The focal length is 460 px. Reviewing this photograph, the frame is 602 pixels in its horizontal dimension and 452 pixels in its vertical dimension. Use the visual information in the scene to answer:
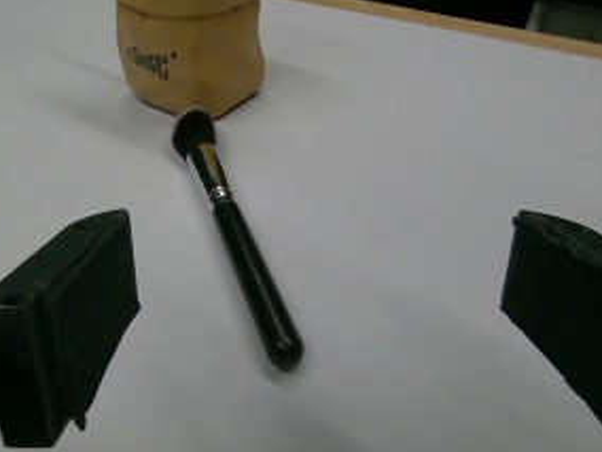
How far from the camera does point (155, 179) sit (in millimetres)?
218

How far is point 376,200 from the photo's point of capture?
20.7 centimetres

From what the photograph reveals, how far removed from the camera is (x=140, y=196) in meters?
0.209

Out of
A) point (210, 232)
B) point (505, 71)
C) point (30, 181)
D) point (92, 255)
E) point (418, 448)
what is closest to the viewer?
point (92, 255)

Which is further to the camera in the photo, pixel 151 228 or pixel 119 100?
pixel 119 100

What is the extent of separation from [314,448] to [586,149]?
0.673ft

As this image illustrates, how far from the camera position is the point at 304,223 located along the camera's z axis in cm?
19.6

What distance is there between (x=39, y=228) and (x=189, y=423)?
0.376 ft

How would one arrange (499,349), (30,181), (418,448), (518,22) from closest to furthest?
(418,448), (499,349), (30,181), (518,22)

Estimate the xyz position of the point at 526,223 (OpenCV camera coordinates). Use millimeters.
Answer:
(43, 0, 91)

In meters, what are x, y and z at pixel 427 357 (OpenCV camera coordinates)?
(0.040, 0.042, 0.149)

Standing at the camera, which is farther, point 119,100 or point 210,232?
point 119,100

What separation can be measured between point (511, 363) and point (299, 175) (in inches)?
4.73

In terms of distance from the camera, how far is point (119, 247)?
0.088m

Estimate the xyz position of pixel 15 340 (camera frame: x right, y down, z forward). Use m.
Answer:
(-0.039, 0.016, 0.061)

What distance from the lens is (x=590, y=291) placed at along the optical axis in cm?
7.6

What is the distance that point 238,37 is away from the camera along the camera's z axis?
237mm

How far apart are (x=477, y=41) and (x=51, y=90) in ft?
1.003

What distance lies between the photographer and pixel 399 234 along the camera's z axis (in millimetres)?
191

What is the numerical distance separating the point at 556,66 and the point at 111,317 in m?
0.335

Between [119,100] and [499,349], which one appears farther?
[119,100]

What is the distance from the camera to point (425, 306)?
164mm

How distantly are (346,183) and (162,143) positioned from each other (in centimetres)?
10.2
